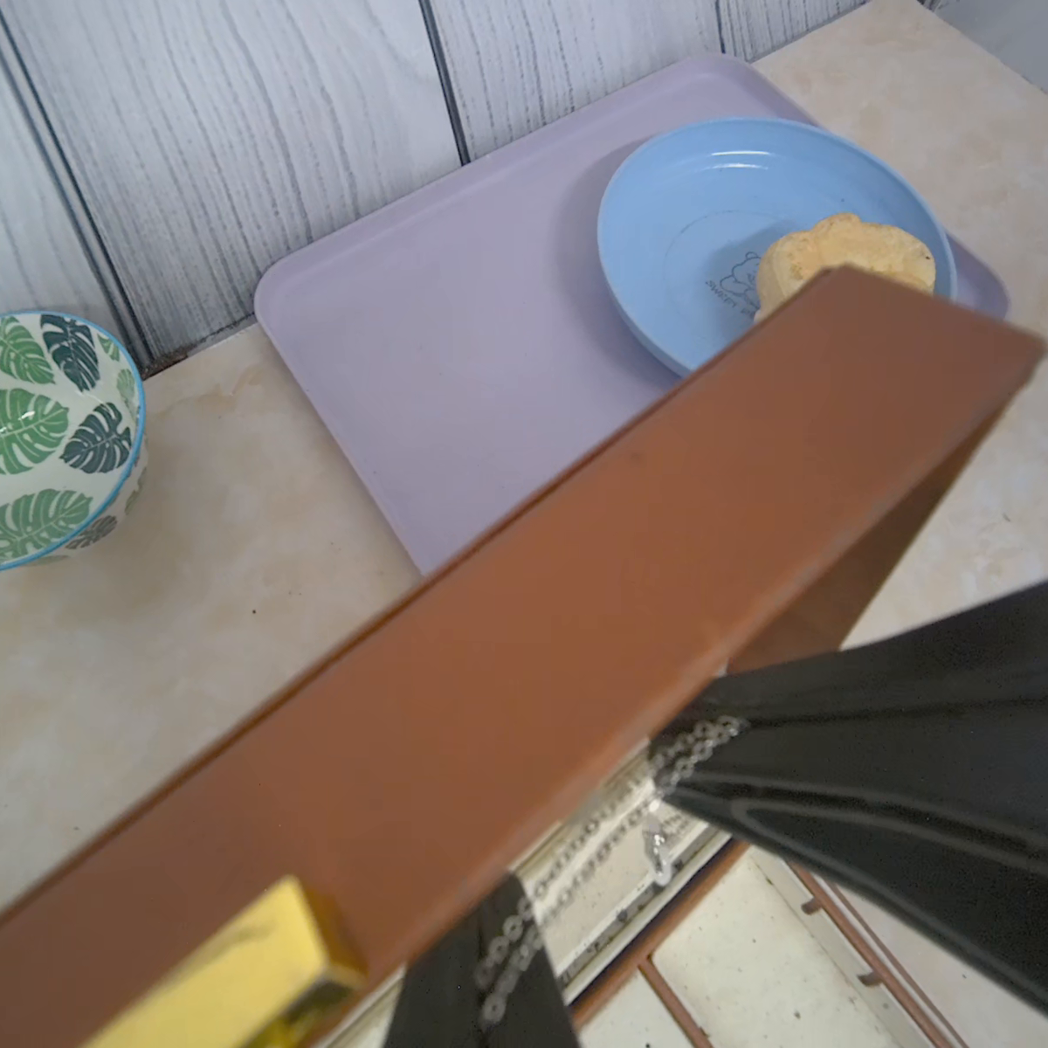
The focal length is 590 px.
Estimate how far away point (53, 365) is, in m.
0.295
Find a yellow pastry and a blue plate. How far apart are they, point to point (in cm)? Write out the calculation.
Yellow pastry: pixel (844, 242), depth ≈ 31.4 cm
Blue plate: pixel (715, 187), depth ≈ 37.4 cm
Gap in the image plane ≈ 7.6 cm
Depth gap = 37.4 - 31.4 = 6.0 cm
Distance = sqrt(gap in the image plane^2 + depth gap^2) = sqrt(7.6^2 + 6.0^2) = 9.7 cm
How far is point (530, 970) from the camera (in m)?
0.070
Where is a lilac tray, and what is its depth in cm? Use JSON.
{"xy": [465, 358], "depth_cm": 33.4}
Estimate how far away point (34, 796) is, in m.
0.254
